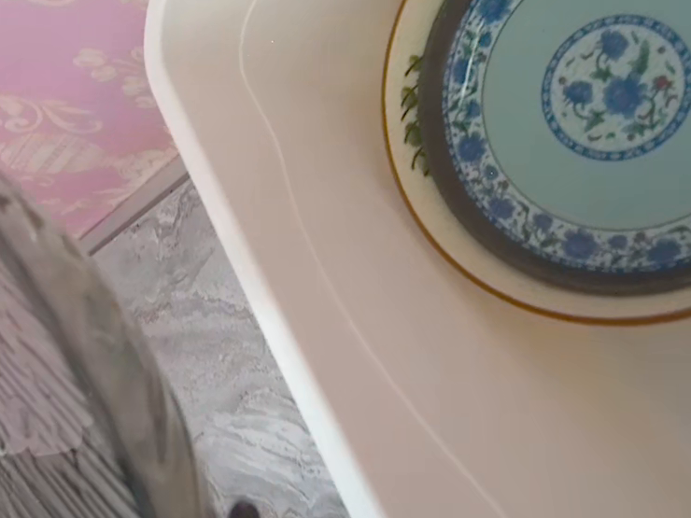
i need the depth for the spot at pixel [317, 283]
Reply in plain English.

About 25.2 cm.

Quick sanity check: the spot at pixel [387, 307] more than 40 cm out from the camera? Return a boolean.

false

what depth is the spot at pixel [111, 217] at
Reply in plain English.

Around 69.0 cm.

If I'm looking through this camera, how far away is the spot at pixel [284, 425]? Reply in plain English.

Close to 48.9 cm.

